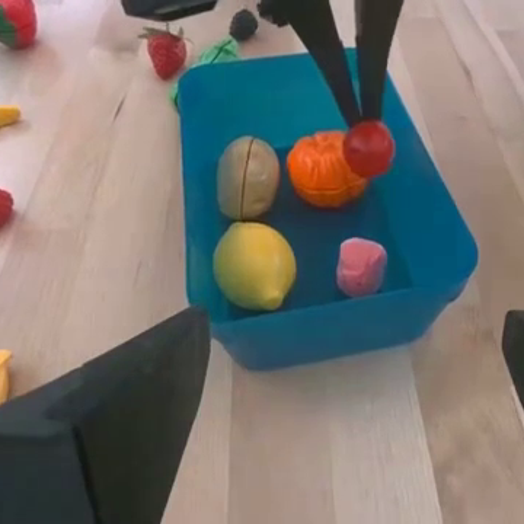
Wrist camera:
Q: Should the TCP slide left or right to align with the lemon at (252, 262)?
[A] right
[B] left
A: B
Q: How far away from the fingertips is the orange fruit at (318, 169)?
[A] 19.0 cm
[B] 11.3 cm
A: A
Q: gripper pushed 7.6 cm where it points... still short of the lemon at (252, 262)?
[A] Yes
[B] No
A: A
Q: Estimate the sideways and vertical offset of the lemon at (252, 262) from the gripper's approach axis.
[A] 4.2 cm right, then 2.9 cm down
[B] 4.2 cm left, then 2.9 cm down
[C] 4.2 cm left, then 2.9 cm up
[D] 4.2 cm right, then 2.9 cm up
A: B
